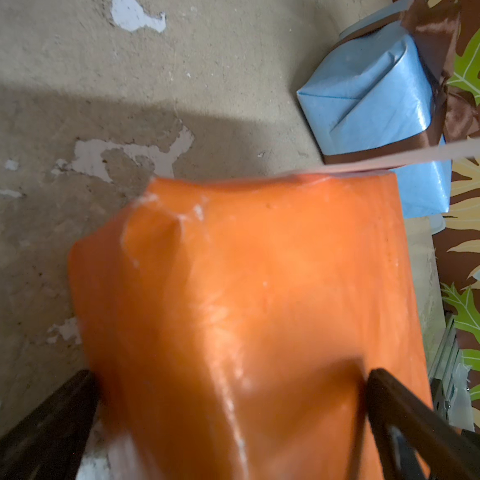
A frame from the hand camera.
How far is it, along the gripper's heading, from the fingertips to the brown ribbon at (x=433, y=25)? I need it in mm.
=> 150 mm
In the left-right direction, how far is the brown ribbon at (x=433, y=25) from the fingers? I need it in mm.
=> right 127 mm
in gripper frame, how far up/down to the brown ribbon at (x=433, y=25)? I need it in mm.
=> up 116 mm
